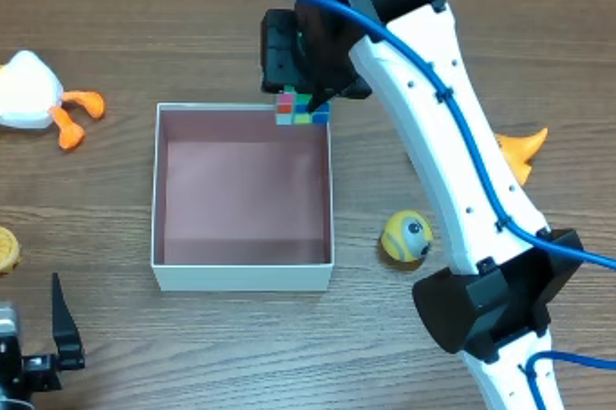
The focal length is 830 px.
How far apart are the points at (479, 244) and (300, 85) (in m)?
0.248
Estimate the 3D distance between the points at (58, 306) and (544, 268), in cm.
41.1
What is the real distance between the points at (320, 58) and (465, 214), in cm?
19.5
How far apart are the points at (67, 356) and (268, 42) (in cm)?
32.8
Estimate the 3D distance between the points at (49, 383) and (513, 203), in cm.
43.0
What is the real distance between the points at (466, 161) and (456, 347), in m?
0.150
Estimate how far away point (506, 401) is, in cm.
64.3
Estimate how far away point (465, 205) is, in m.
0.553
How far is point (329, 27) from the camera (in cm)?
56.6
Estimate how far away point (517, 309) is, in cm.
62.2
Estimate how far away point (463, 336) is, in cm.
59.5
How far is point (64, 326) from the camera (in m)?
0.710
